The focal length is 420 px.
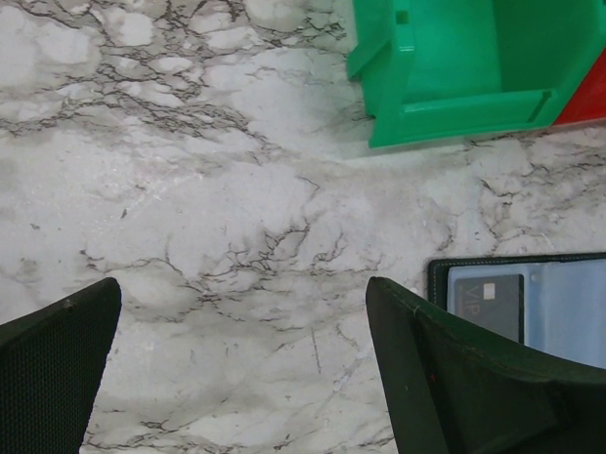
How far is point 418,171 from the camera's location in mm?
301

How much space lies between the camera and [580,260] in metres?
0.32

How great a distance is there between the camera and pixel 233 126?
274 mm

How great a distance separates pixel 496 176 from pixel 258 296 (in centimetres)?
18.7

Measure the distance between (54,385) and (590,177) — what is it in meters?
0.36

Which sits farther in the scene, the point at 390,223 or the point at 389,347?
the point at 390,223

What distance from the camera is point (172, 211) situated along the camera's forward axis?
10.54 inches

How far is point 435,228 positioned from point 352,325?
8.9cm

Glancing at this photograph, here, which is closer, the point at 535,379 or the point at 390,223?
the point at 535,379

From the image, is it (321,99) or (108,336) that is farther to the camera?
(321,99)

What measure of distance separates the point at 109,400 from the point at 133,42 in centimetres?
23.2

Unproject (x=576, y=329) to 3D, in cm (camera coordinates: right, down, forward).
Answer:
(19.3, 7.3, 31.7)

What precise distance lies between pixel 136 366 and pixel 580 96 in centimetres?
32.2

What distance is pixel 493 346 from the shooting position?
0.291 ft

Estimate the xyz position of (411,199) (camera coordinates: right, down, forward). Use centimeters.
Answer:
(7.3, -1.9, 30.0)

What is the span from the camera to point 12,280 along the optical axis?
0.817 feet

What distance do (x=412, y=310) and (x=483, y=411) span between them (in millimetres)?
36

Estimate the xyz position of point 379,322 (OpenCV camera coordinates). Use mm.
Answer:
(24, 30, 137)

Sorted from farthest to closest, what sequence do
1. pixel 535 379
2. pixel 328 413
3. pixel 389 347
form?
pixel 328 413
pixel 389 347
pixel 535 379

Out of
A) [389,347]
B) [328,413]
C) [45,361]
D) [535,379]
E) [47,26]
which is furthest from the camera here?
[328,413]

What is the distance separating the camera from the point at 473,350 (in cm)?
8.4

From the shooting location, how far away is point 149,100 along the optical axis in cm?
26.3

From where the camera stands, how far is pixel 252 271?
0.917 feet
